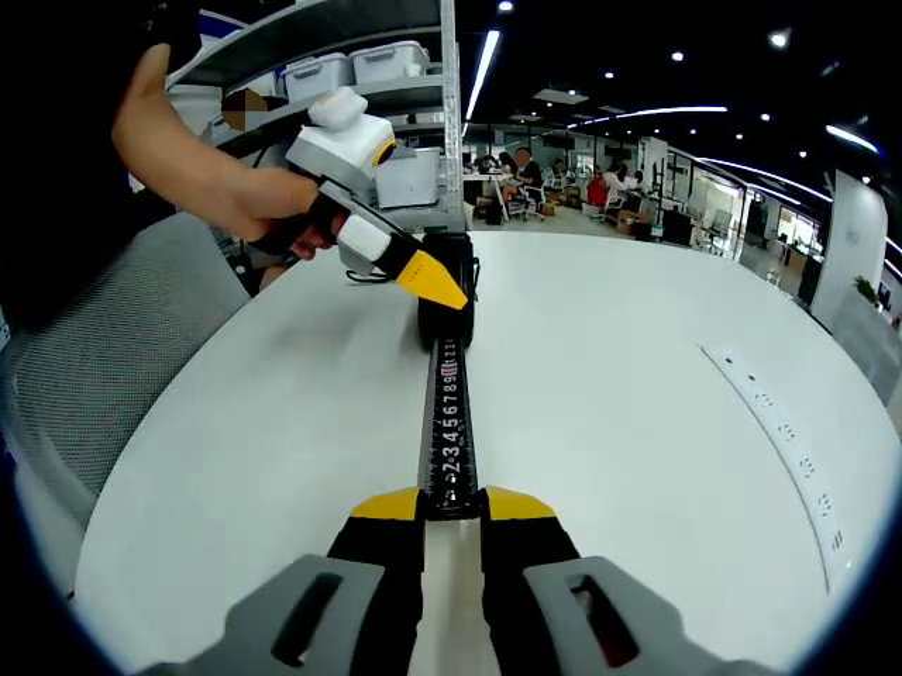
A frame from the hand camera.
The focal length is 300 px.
Q: Before I do anything, I need to know how wide the black numbered blade located at (448, 457) is. In millimetres, please.
A: About 24 mm.
Q: Could you estimate how far the black numbered blade located at (448, 457) is from the camera, in millimetres?
A: About 130 mm.
